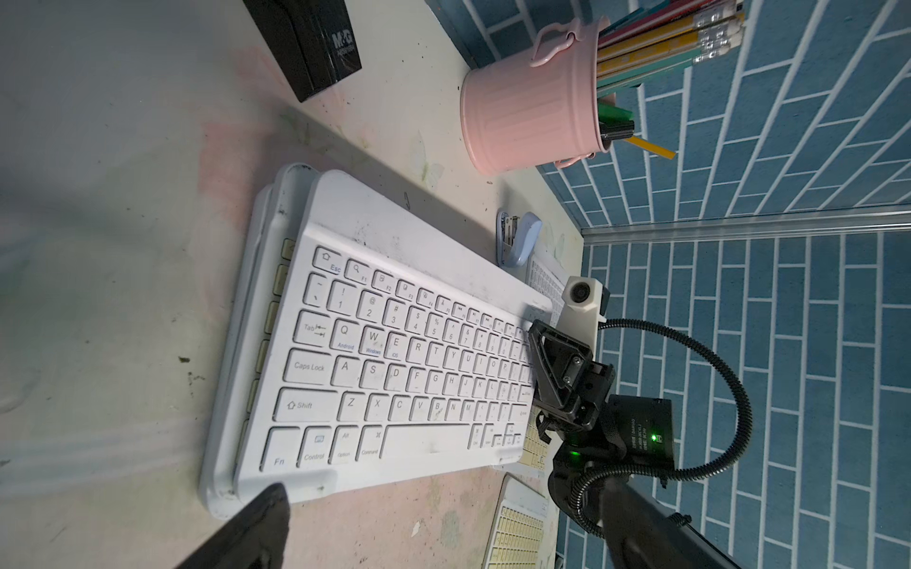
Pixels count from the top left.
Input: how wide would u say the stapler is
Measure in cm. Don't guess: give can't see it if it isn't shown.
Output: 4.5cm.
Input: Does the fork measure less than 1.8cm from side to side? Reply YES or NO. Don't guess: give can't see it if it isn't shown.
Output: can't see it
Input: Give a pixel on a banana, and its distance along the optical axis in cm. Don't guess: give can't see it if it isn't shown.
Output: can't see it
